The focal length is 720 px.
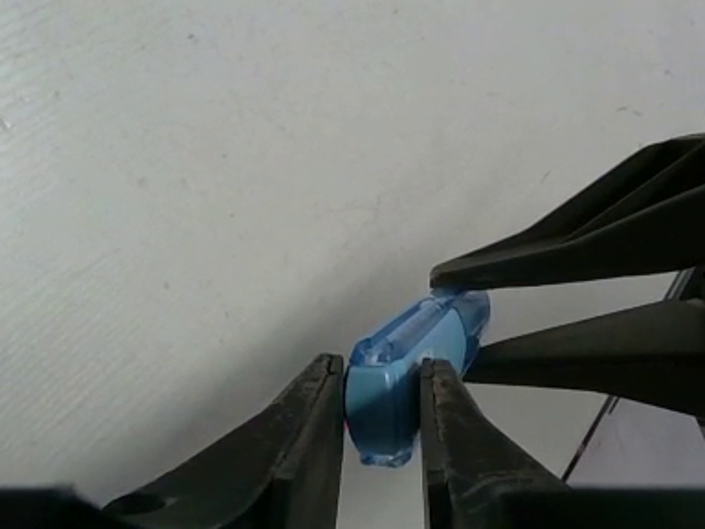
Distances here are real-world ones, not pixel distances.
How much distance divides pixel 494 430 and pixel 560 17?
462 mm

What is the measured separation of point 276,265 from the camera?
34.3 cm

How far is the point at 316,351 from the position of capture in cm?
35.2

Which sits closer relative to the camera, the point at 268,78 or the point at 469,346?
the point at 469,346

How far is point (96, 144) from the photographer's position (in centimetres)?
29.8

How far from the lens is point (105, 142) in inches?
11.80

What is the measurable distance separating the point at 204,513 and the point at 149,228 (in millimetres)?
246

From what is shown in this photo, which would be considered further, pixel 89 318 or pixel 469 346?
pixel 89 318

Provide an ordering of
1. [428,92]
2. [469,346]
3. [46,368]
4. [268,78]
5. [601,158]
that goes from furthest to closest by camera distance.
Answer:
[601,158], [428,92], [268,78], [46,368], [469,346]

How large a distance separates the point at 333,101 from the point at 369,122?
0.025m

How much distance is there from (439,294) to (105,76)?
7.36 inches

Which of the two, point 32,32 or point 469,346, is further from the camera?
point 32,32

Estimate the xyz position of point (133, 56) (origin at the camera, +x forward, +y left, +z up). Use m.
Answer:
(0.310, 0.091, 0.086)

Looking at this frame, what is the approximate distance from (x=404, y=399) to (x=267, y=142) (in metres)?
0.226

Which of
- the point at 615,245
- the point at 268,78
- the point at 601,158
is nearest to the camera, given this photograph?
the point at 615,245

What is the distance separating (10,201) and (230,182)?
92 mm

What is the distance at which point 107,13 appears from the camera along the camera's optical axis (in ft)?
1.001

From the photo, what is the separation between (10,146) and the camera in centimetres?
27.8

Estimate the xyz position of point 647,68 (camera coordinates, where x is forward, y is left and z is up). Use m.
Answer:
(0.567, -0.237, 0.157)

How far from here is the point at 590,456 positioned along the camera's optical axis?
0.478m

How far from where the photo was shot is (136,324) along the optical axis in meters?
0.301

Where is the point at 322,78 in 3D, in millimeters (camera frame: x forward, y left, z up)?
(369, 15, 94)

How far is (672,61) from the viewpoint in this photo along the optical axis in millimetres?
594
